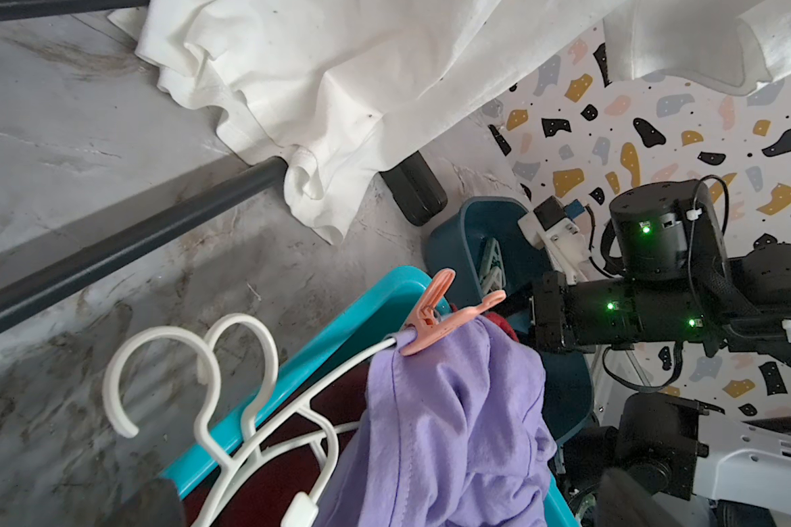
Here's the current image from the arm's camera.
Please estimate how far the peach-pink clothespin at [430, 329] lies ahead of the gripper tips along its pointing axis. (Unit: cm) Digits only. 15.5
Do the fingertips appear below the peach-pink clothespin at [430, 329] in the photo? yes
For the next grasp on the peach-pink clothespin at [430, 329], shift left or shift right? right
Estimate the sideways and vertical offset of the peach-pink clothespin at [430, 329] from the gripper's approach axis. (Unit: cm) 2.4 to the right; 7.7 down
